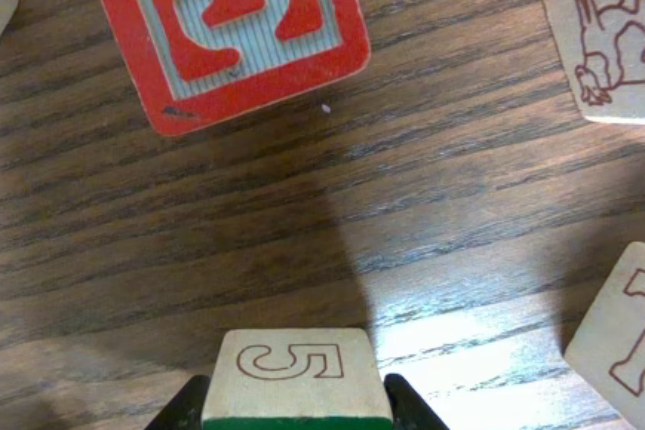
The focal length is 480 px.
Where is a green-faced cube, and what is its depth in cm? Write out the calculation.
Pixel: (295, 412)
Edges: (202, 414), (390, 414)
Apparent size = 390 - 202 = 188 px
True size ~ 2.9 cm
Depth = focal length * true size / apparent size = 480 * 2.9 / 188 = 7.4 cm
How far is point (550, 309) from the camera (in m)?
0.102
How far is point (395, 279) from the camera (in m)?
0.100
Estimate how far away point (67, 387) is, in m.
0.107
